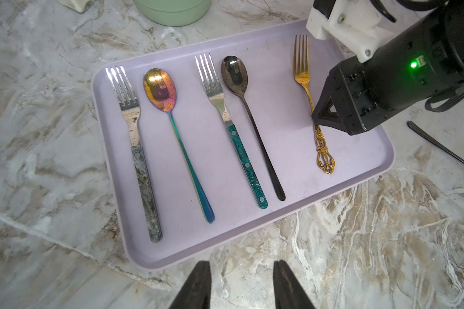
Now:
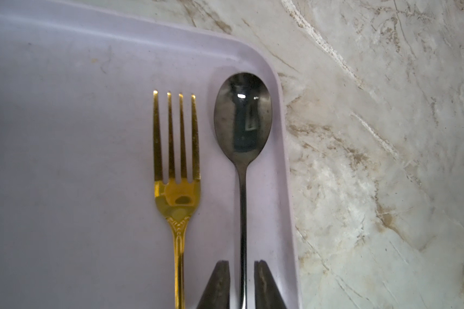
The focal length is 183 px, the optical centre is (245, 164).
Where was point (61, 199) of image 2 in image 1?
[279, 85]
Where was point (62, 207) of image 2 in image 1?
[280, 87]
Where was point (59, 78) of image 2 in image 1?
[263, 53]
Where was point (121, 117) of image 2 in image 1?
[283, 59]
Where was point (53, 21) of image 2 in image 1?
[255, 37]
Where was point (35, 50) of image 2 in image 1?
[254, 47]
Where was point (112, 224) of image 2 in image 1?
[295, 90]
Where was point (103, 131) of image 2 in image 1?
[280, 64]
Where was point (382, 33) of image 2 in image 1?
out of view
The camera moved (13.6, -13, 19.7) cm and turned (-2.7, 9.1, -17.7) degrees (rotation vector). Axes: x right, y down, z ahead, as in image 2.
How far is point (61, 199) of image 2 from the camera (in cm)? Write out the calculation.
In image 1: (279, 85)
Lens distortion: small, but non-square pixels can throw off triangulation
Depth ≈ 9.2 cm
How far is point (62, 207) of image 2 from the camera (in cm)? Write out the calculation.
In image 1: (280, 87)
Lens distortion: small, but non-square pixels can throw off triangulation
Depth ≈ 9.1 cm
